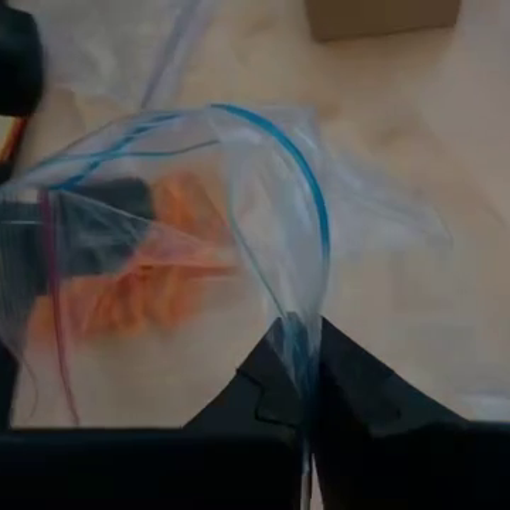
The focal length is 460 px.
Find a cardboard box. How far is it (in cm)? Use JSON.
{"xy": [360, 26], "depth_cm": 32.2}
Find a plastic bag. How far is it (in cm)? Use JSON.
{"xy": [118, 41], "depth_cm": 37.6}
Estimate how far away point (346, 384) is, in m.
0.069
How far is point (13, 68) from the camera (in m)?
0.140
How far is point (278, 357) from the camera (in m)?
0.080
